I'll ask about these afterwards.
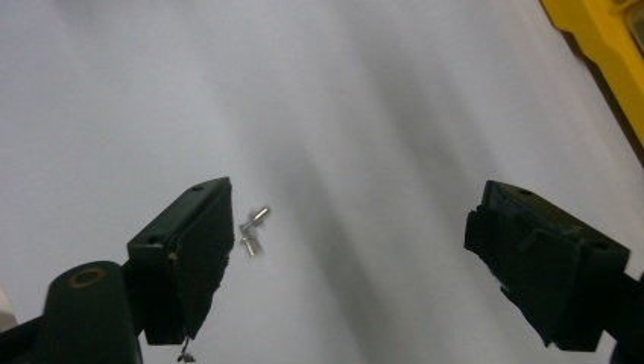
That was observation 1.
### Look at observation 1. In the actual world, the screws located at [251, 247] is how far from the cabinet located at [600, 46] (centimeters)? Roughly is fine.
23 centimetres

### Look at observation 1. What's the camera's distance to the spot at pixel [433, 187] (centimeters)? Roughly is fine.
20 centimetres

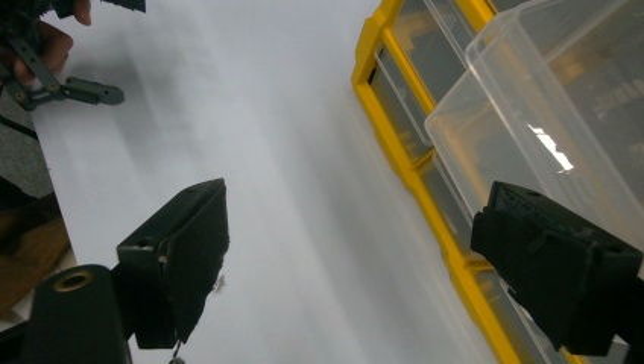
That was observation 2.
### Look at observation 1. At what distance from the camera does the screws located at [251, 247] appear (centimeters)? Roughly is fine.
18 centimetres

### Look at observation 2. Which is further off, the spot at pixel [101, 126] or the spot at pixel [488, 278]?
the spot at pixel [101, 126]

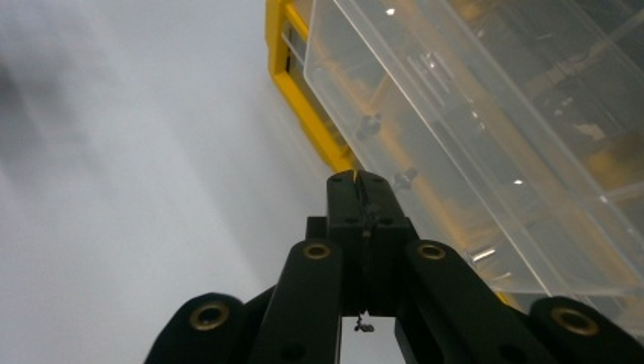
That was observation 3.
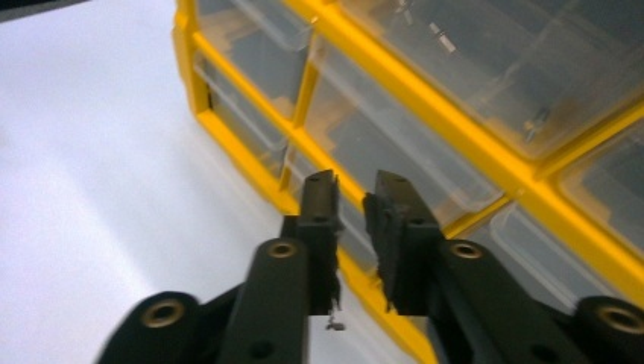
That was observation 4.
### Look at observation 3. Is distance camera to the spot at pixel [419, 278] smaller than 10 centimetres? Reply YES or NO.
YES

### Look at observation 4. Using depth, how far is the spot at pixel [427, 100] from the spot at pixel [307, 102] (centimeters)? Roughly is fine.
9 centimetres

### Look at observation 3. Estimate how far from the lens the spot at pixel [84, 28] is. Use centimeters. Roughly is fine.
38 centimetres

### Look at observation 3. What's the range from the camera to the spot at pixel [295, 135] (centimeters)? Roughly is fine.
38 centimetres

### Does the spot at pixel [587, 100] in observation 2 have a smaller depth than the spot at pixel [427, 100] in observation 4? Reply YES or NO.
NO

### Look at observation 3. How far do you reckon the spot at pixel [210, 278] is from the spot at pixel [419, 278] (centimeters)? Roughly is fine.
29 centimetres

